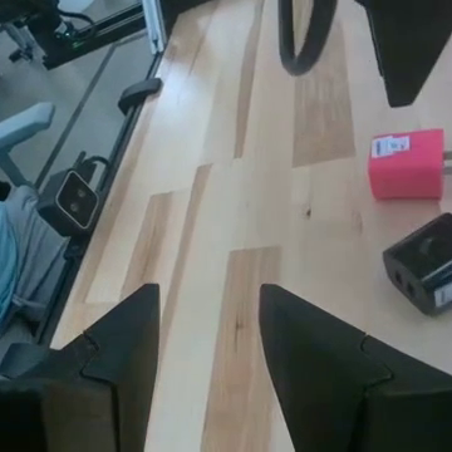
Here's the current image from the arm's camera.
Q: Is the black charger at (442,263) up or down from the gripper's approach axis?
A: down
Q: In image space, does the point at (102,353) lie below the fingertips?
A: yes
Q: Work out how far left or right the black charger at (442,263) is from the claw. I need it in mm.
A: right: 117 mm
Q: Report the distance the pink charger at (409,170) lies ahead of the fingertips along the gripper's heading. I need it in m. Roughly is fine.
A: 0.14 m
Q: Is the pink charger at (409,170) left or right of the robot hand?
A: right
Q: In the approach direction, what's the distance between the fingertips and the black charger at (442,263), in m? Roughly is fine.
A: 0.08 m
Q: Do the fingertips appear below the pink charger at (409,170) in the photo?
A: yes
